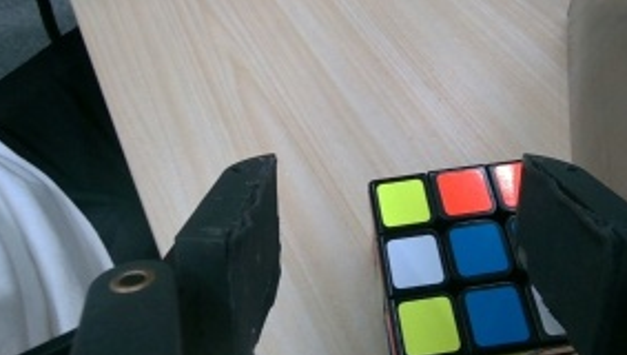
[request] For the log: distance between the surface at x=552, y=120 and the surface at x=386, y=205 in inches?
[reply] 4.8 inches
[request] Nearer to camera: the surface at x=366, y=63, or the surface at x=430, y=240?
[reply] the surface at x=430, y=240
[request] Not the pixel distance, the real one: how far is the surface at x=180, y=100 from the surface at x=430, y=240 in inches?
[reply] 6.4 inches
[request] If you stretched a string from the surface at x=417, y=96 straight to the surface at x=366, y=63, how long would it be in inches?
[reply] 1.3 inches
